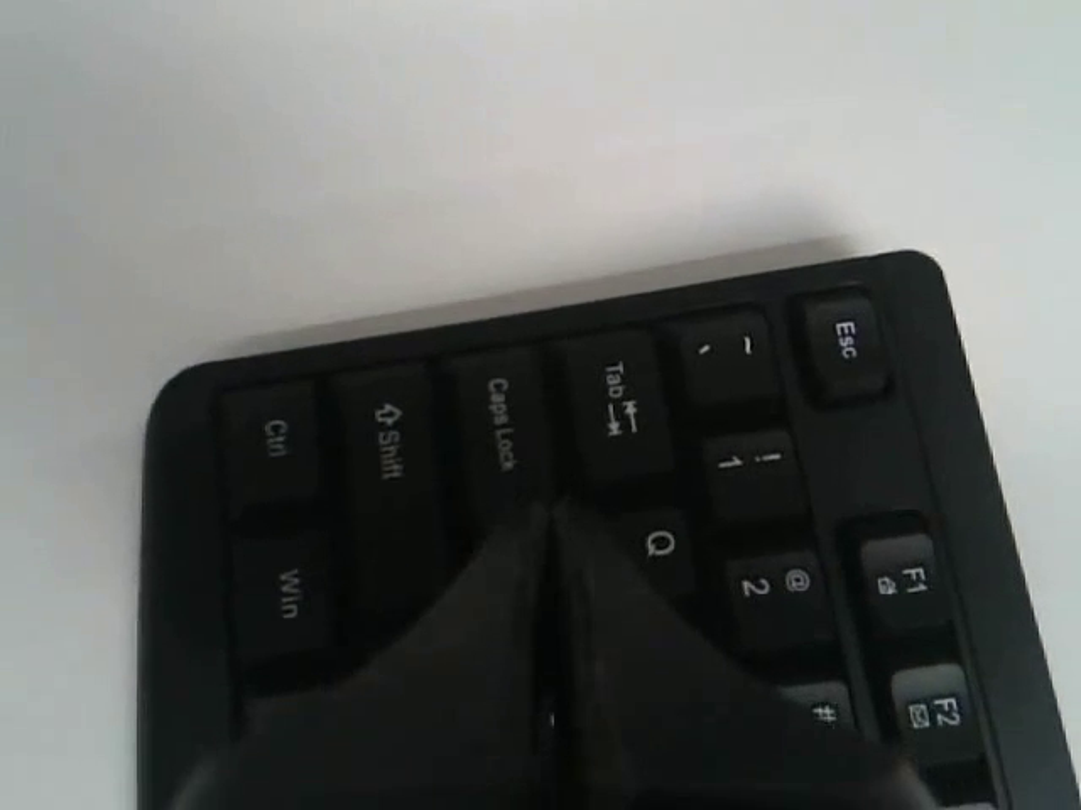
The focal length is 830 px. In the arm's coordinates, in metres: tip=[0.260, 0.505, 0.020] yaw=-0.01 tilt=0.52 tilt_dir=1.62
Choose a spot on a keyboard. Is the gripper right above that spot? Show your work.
Keyboard: pixel (389, 449)
Going straight down, the gripper lands at: (549, 585)
Error right in the picture: about -0.026 m
Error up in the picture: about 0.023 m
Picture right, in the arm's axes = (cos(yaw), sin(yaw)) = (cos(-0.01), sin(-0.01)) = (1.000, -0.010)
Picture up, in the arm's axes = (-sin(yaw), cos(yaw)) = (0.010, 1.000)
Move = error right * picture right + error up * picture up = -0.026 * (1.000, -0.010) + 0.023 * (0.010, 1.000) = (-0.026, 0.023) m
Target = tip + move = (0.260, 0.505) + (-0.026, 0.023) = (0.234, 0.528) m
Distance to move = sqrt((-0.026)^2 + 0.023^2) = 0.035 m
Lined up (within 0.02 m)? 0.035 >= 0.02, so no
